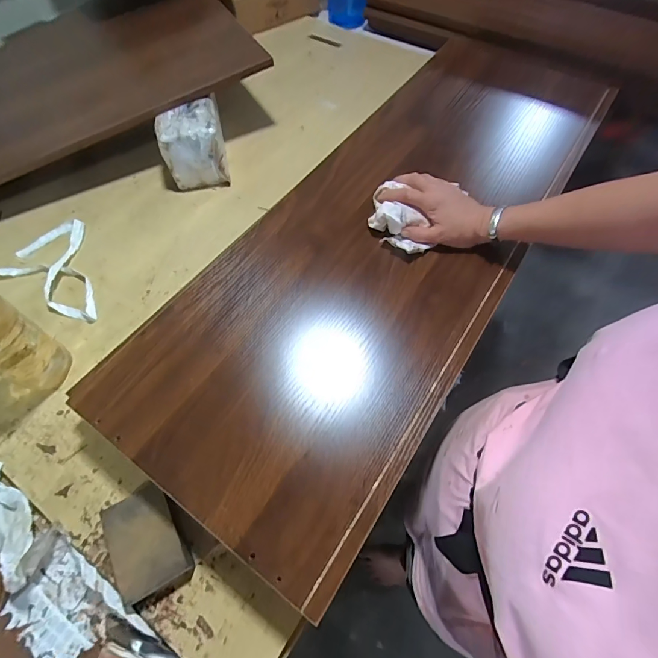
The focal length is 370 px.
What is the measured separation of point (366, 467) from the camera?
394 mm

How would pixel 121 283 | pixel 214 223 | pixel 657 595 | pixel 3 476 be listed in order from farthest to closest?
pixel 214 223 → pixel 121 283 → pixel 3 476 → pixel 657 595

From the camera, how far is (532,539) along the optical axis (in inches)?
8.49

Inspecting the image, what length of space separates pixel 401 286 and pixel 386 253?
2.24 inches

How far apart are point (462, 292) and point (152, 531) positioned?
1.535ft

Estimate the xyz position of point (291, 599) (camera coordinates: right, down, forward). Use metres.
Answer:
(-0.033, 0.243, 0.336)

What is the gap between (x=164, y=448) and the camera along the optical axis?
39.8cm

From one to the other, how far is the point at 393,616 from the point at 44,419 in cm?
109.5

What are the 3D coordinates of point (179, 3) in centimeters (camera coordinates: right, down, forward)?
(-30.9, -67.5, 77.6)

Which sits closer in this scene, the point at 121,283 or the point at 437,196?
the point at 437,196

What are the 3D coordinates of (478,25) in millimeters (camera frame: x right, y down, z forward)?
(348, -707, 870)

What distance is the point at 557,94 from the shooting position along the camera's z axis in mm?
831

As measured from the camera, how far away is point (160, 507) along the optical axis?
42.1 cm

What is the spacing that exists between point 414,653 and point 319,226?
3.883 feet

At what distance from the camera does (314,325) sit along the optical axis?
47.6cm

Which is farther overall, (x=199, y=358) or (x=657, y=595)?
(x=199, y=358)

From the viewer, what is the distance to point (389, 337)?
1.551 feet

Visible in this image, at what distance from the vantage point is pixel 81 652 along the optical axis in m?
0.383

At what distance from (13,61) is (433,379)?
1.106m

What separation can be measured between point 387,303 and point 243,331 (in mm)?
190

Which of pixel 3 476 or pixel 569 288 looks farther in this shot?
pixel 569 288

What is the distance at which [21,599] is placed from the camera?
412mm

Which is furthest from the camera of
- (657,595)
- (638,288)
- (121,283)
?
(638,288)
